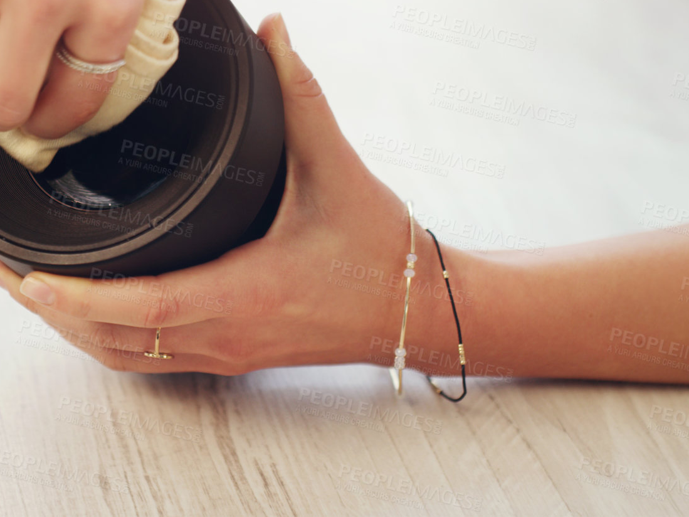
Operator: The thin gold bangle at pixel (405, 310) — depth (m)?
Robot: approx. 0.398 m
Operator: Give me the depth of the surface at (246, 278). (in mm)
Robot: approx. 363 mm
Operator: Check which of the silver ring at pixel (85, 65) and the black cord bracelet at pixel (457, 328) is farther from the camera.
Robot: the black cord bracelet
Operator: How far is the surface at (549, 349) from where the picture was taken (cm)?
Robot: approx. 40.4 cm
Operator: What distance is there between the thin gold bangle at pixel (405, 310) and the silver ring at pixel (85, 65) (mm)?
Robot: approx. 149 mm
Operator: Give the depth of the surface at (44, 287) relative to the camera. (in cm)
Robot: approx. 34.3 cm
